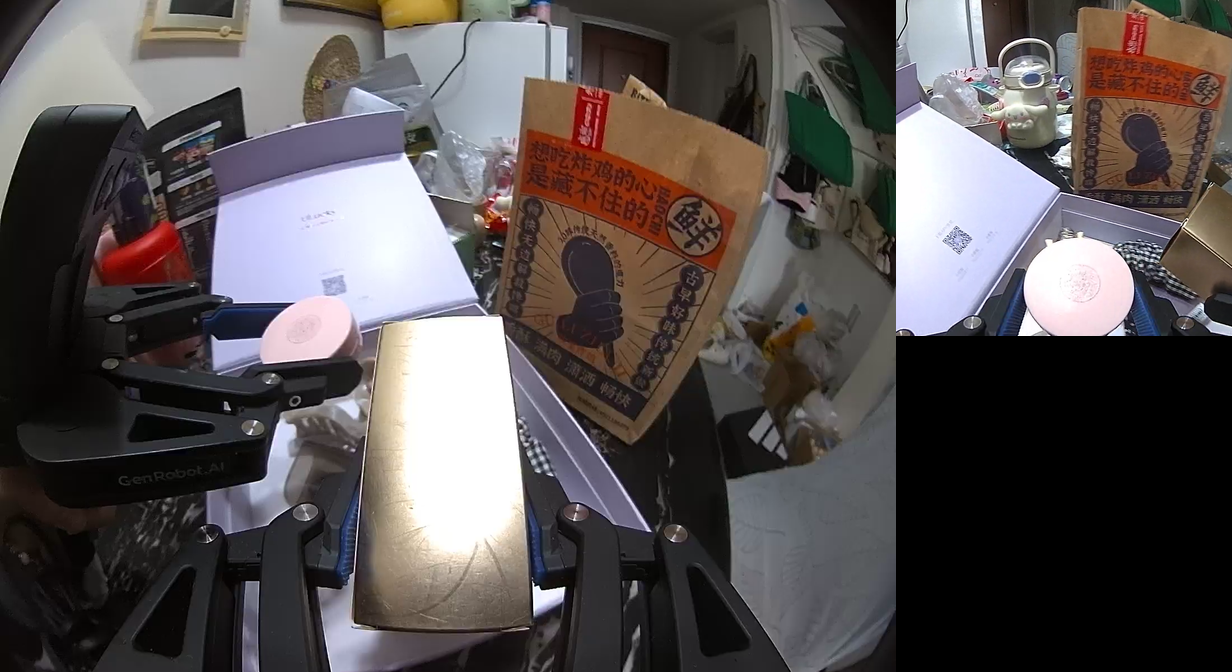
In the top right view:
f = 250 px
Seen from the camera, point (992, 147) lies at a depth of 26 centimeters.
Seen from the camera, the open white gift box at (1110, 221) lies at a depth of 25 centimeters.
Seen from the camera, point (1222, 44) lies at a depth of 17 centimeters.
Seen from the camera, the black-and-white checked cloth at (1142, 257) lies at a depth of 20 centimeters.
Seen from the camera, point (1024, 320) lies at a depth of 19 centimeters.
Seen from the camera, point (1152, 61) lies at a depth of 20 centimeters.
